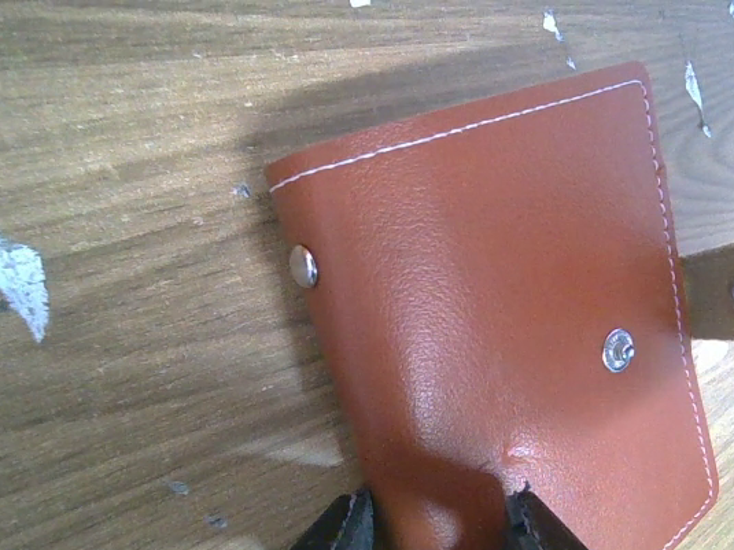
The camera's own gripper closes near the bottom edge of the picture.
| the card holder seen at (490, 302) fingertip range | 4.1 cm. |
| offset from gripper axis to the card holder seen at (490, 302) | Right 0.9 cm / up 3.7 cm. |
